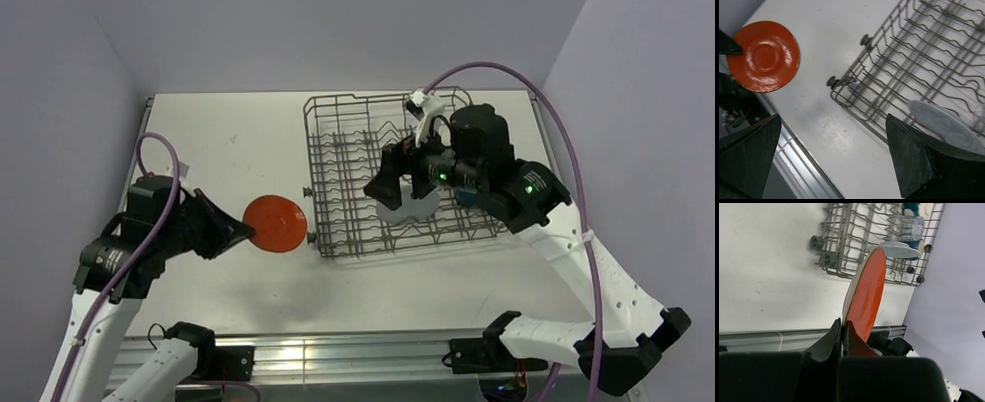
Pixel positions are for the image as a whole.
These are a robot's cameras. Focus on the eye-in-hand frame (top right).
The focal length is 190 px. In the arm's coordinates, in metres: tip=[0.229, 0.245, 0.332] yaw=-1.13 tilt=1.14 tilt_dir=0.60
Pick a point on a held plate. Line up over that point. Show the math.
Held plate: pixel (764, 55)
Where the gripper would land: (882, 133)
Gap right in the image: about -0.160 m
Gap up in the image: about 0.121 m
Image right, in the arm's axes = (cos(yaw), sin(yaw)) = (cos(-1.13), sin(-1.13)) = (0.427, -0.904)
Image up, in the arm's axes = (-sin(yaw), cos(yaw)) = (0.904, 0.427)
Move = gap right * image right + gap up * image up = -0.160 * (0.427, -0.904) + 0.121 * (0.904, 0.427) = (0.041, 0.196) m
Target = tip + move = (0.229, 0.245) + (0.041, 0.196) = (0.270, 0.441) m
Distance to move = sqrt(0.041^2 + 0.196^2) = 0.200 m
Lined up to begin with (within 0.02 m)? 0.200 >= 0.02, so no
